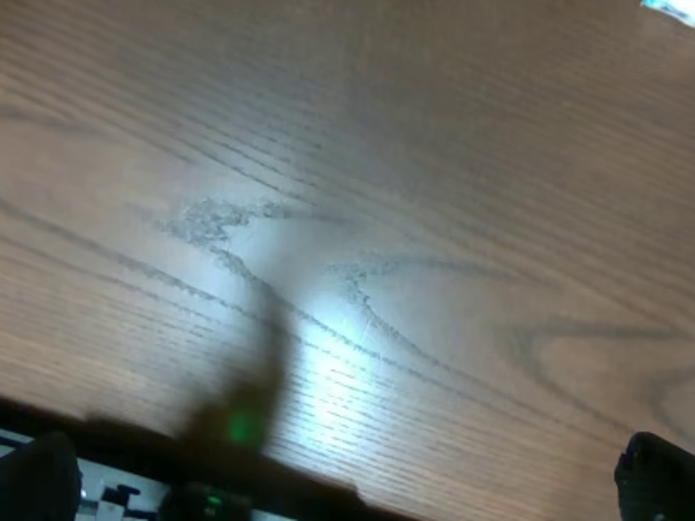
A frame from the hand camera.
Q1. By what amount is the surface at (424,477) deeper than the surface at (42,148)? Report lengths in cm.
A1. 7.8

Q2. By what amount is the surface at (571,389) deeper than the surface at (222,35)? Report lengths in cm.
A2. 7.1

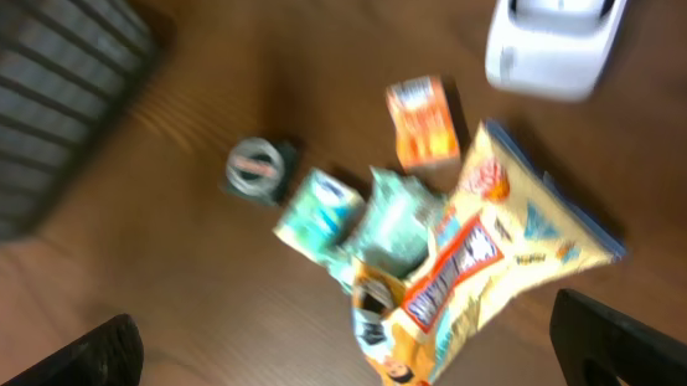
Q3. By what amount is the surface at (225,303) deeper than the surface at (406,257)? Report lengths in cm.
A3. 6.4

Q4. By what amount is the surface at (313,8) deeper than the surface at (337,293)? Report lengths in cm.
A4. 9.5

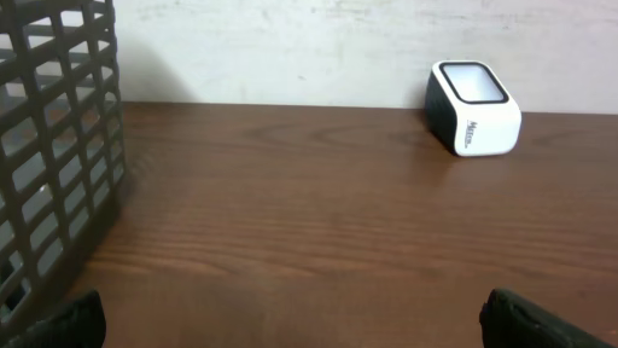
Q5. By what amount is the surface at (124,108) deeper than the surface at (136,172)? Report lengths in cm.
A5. 13.6

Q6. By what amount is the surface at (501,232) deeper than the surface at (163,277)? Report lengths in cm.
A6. 7.6

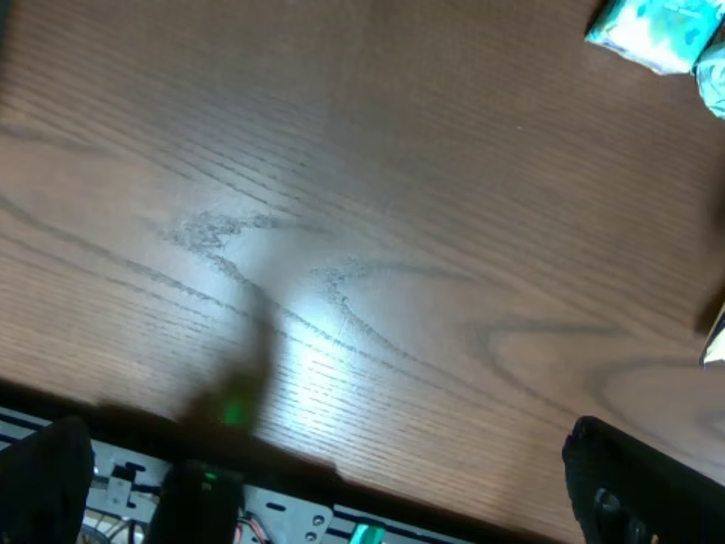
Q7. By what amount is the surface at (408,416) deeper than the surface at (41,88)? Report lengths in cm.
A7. 10.0

